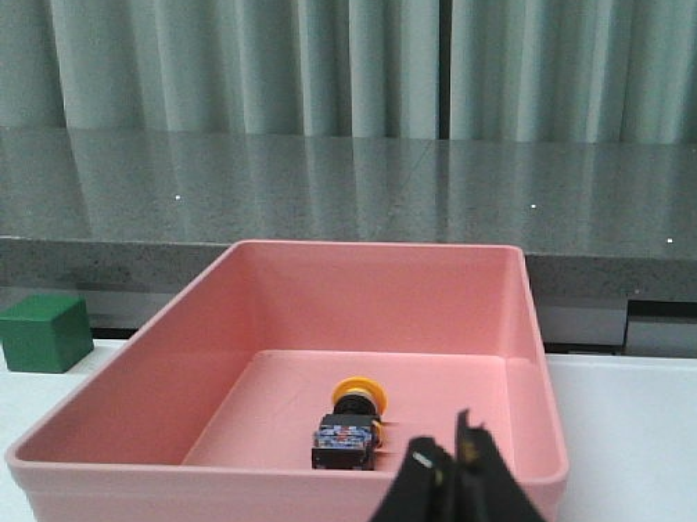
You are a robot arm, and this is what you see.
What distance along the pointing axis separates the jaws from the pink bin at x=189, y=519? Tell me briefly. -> Roughly 14.1 cm.
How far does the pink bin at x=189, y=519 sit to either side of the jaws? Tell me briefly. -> About 11.0 cm to the left, I think.
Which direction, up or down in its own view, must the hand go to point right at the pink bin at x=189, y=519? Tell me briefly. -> Move down in the image.
